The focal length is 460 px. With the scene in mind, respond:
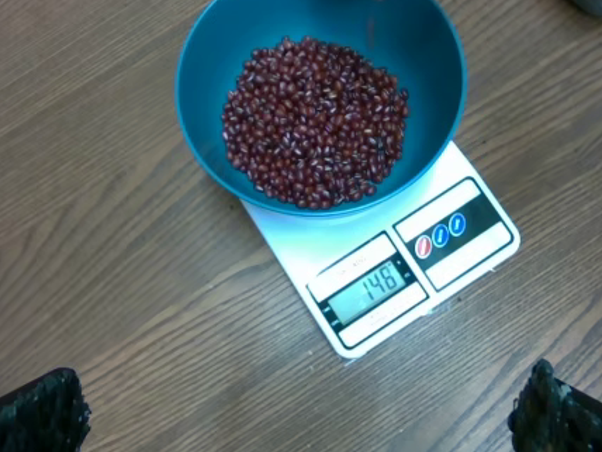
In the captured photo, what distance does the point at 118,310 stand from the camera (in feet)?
1.128

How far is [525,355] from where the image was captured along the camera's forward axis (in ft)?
1.017

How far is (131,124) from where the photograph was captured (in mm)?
384

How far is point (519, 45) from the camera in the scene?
0.370m

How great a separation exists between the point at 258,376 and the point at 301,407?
1.46 inches

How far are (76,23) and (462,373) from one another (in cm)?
43.6

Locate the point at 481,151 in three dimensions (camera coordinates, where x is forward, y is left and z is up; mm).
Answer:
(350, -139, 57)

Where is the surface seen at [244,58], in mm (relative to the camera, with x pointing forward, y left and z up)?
(320, 39, 116)

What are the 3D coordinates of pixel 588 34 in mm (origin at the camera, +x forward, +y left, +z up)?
(366, -234, 155)

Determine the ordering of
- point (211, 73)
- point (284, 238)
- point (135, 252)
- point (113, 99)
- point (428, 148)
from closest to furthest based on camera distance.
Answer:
point (428, 148)
point (211, 73)
point (284, 238)
point (135, 252)
point (113, 99)

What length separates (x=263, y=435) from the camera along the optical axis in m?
0.312

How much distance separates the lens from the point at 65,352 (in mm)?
339

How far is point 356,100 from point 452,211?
0.102m

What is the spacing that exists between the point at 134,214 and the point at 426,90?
0.237 metres

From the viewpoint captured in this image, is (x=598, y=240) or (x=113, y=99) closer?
(x=598, y=240)

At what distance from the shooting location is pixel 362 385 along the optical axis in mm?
315

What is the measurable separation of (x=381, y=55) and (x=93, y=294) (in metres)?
0.277

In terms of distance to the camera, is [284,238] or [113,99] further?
[113,99]

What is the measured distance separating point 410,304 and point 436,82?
0.147m

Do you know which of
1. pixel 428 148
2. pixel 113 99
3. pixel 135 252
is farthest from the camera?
pixel 113 99

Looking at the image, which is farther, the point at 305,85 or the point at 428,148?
the point at 305,85

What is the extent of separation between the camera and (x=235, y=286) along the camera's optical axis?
0.340 meters

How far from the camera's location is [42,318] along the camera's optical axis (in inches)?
13.67
